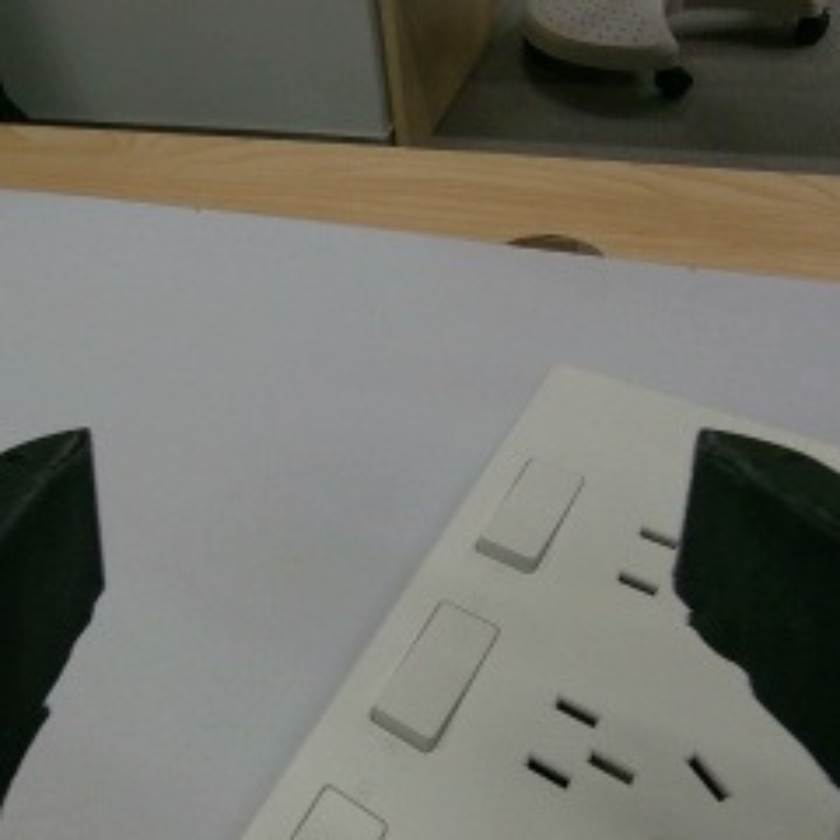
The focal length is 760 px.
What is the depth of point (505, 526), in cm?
17.1
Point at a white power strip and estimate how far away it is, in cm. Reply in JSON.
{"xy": [540, 715], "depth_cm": 14.4}
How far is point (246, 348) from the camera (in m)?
0.269
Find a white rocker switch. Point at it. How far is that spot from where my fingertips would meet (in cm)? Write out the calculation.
Where the fingertips would meet: at (380, 463), depth ≈ 11.2 cm
White rocker switch: at (516, 537), depth ≈ 16.8 cm
Forward = object depth - fingertip depth = 16.8 - 11.2 = 5.6 cm
Right of the fingertips ≈ 3.4 cm
Down from the fingertips ≈ 2.0 cm
Straight-line distance = √(forward² + right² + down²) = √(5.6² + 3.4² + 2.0²) = 6.8 cm
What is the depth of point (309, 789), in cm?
14.2
